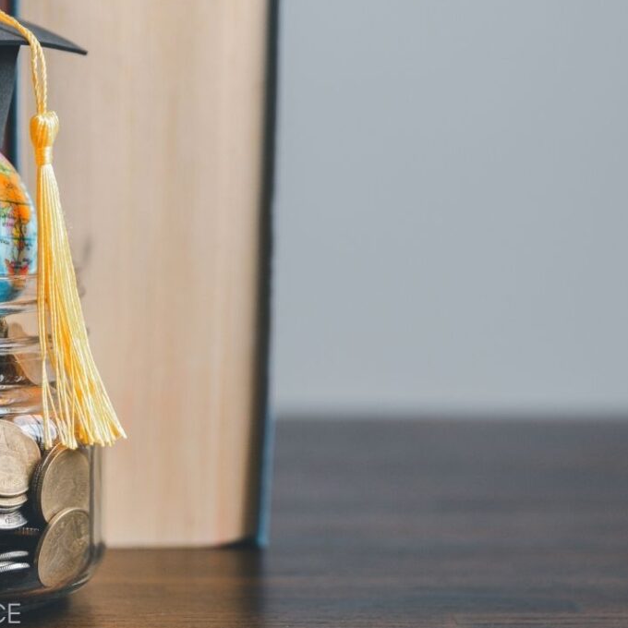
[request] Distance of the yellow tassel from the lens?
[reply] 46.1 cm
